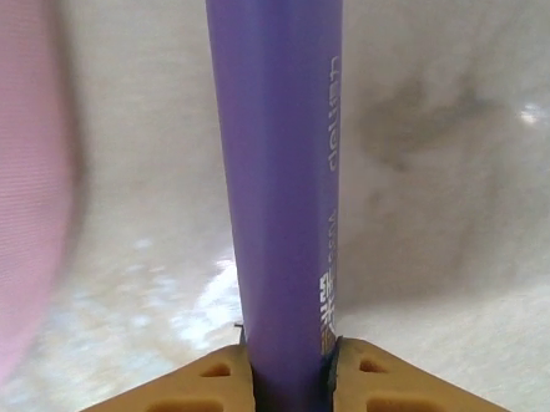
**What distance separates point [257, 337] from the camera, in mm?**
approx. 75mm

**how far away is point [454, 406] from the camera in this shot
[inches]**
approx. 2.7in

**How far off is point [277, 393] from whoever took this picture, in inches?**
approx. 3.1in

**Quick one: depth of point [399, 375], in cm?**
approx. 7.6cm

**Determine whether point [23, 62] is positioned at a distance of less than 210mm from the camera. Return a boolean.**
true

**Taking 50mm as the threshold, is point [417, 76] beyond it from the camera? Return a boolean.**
true

